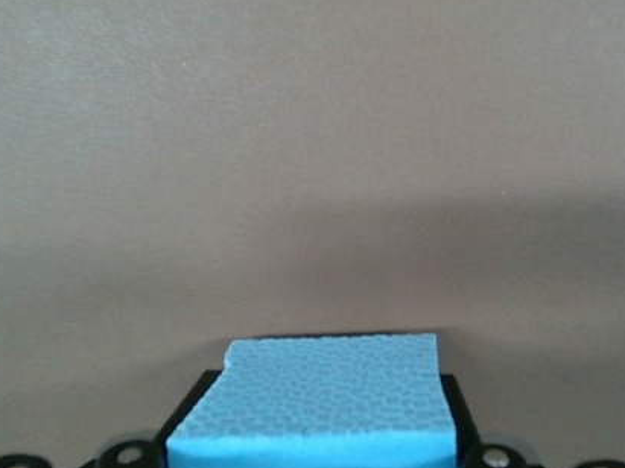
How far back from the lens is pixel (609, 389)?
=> 17.8cm
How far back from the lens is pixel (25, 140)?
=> 18.1cm
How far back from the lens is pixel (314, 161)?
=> 17.5cm
